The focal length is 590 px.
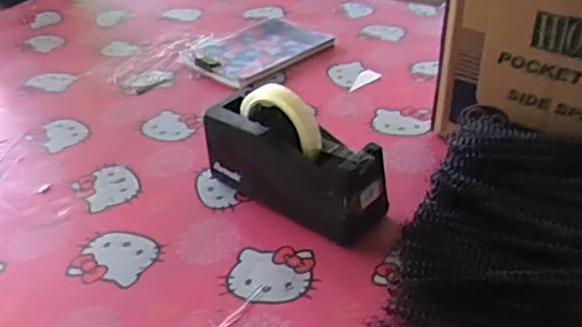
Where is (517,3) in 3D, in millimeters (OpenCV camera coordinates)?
(232, -164, 598)

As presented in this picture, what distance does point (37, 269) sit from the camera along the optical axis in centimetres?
58.4

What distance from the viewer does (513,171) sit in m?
0.56

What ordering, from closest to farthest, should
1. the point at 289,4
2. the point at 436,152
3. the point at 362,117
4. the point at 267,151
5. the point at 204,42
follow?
the point at 267,151 < the point at 436,152 < the point at 362,117 < the point at 204,42 < the point at 289,4

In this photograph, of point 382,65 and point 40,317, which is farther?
point 382,65

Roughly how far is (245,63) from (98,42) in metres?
0.30

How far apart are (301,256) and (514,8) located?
1.100 feet

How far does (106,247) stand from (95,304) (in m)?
0.07

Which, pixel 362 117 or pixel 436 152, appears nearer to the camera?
pixel 436 152

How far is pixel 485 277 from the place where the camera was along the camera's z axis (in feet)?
1.66

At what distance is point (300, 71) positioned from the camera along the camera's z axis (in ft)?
2.98

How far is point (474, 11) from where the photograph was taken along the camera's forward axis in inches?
24.92

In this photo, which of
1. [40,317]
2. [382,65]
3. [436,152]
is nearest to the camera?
[40,317]

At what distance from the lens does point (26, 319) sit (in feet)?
1.74

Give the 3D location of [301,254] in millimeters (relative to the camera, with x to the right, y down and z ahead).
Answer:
(11, 91, 585)

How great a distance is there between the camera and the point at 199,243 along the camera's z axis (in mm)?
604

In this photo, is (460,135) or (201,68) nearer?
(460,135)

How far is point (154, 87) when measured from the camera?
0.89 metres

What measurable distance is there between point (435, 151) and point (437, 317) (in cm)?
26.3

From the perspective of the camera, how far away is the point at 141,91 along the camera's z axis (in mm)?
882

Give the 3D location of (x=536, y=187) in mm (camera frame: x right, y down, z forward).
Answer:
(230, 22, 548)

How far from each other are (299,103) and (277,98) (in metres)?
0.02

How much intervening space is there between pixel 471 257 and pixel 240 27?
70.4 centimetres
